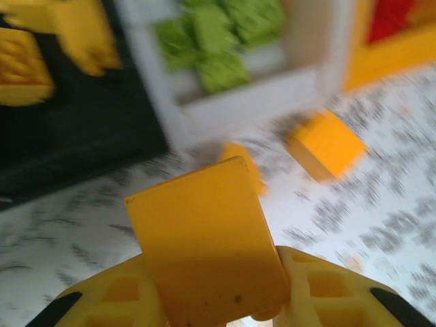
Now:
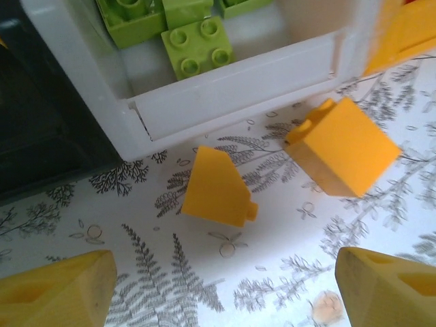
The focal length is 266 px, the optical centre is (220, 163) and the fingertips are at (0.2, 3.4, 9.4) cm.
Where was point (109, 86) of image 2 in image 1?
[170, 100]
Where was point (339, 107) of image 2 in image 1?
[327, 119]
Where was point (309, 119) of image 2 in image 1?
[305, 127]
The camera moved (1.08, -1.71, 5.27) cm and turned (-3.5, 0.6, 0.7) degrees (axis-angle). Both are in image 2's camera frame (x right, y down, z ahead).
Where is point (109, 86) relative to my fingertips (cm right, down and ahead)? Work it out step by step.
Match in image 1: (170, 100)
Lens distortion: small
With the camera's turn undone = (170, 100) rotated by (3.5, -0.6, -0.7) degrees = (165, 83)
Parallax in x = 165 - 109 = 56 px
Pixels from centre = 165 - 220 = -55 px
Depth = (focal length * move right - pixels from centre * move ahead) / parallax = (266 * 1.08 - (-55) * 5.27) / 56 = (287.28 - (-289.85)) / 56 = 577.13 / 56 = 10.3 cm
Right of the camera = (x - centre x) * depth / focal length = (109 - 220) * 10.3 / 266 = -4.3 cm
Down from the camera = (y - centre y) * depth / focal length = (86 - 163) * 10.3 / 266 = -3.0 cm
Offset = (right, down, depth) - fingertips = (-4.3, -3.0, 10.3) - (0.2, 3.4, 9.4) = (-4.5, -6.4, 0.9) cm
Between the fingers? no
